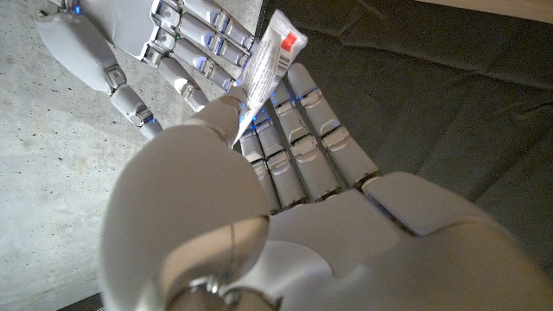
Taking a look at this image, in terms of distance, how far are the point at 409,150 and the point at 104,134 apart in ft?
2.948

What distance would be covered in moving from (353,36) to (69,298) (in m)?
1.567

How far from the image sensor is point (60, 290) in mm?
880

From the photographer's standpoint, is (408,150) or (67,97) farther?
(67,97)

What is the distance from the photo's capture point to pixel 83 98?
0.573m

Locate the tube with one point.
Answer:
[269,63]

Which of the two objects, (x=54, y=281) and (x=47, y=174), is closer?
(x=47, y=174)

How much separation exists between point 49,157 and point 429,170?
1.033 metres

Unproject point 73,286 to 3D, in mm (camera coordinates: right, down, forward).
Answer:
(-946, 551, 917)

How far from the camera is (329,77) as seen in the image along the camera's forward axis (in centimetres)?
53.7

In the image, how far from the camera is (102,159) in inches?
27.33

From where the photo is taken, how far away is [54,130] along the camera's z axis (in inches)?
22.58

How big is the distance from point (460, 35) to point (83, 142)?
39.83 inches

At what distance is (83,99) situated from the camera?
1.886ft

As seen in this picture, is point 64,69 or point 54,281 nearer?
point 64,69

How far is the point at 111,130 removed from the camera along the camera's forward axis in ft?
2.164

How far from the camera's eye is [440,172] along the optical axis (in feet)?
1.217

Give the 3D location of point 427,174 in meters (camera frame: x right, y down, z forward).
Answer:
(0.311, 0.026, 0.386)
